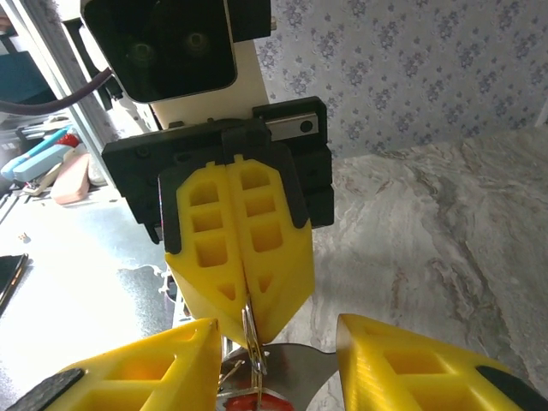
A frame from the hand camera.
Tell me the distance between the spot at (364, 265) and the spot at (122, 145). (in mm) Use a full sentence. The distance from the spot at (364, 265) to the spot at (122, 145) is 448 millimetres.
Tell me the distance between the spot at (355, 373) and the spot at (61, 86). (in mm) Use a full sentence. The distance from the spot at (355, 373) to the spot at (61, 86) is 711 millimetres.
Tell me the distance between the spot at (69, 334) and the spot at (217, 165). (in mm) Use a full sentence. The distance from the spot at (69, 334) to the spot at (217, 165) is 510 millimetres.
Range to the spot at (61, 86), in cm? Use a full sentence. The z-distance from the camera to the spot at (61, 86) is 60.0 centimetres.
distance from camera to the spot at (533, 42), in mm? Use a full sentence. The range from the camera to the spot at (533, 42) is 672 millimetres.
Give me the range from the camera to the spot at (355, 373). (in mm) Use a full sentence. Seen from the camera, the spot at (355, 373) lies at a depth of 75 millimetres.
